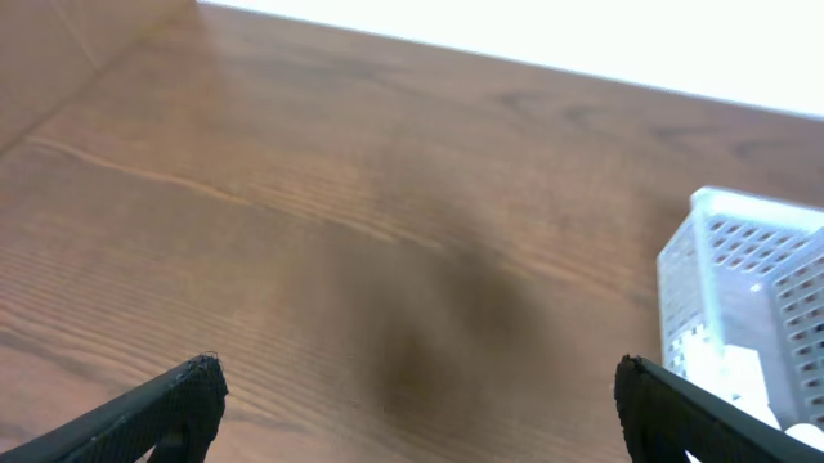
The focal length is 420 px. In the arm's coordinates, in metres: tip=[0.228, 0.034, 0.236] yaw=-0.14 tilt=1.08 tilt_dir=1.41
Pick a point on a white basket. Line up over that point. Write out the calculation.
White basket: pixel (742, 255)
Where the gripper would land: below the picture
Offset right in the picture ≈ 0.308 m
Offset up in the picture ≈ 0.177 m
Picture right, in the arm's axes = (cos(yaw), sin(yaw)) = (cos(-0.14), sin(-0.14)) = (0.990, -0.140)
Picture up, in the arm's axes = (-sin(yaw), cos(yaw)) = (0.140, 0.990)
Move = offset right × picture right + offset up × picture up = 0.308 × (0.990, -0.140) + 0.177 × (0.140, 0.990) = (0.330, 0.132) m
Target = tip + move = (0.228, 0.034) + (0.330, 0.132) = (0.558, 0.166) m
Length of the move = √(0.330² + 0.132²) = 0.355 m
Lined up before the move (within 0.02 m)? 0.355 ≥ 0.02, so no
